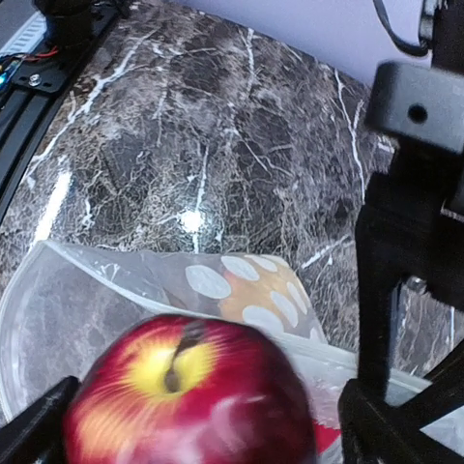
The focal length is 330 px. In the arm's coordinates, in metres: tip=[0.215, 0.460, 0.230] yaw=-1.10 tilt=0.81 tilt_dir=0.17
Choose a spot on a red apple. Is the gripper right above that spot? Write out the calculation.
Red apple: pixel (190, 396)
Spot straight below the gripper: (211, 400)
Error right in the picture ~ -0.013 m
Error up in the picture ~ 0.005 m
Picture right, in the arm's axes = (cos(yaw), sin(yaw)) = (cos(-1.10), sin(-1.10)) = (0.454, -0.891)
Picture up, in the arm's axes = (-sin(yaw), cos(yaw)) = (0.891, 0.454)
Move = error right * picture right + error up * picture up = -0.013 * (0.454, -0.891) + 0.005 * (0.891, 0.454) = (-0.001, 0.014) m
New position = tip + move = (0.215, 0.460) + (-0.001, 0.014) = (0.214, 0.474) m
Distance to move = sqrt((-0.001)**2 + 0.014**2) = 0.014 m
Lined up (within 0.02 m)? 0.014 < 0.02, so yes
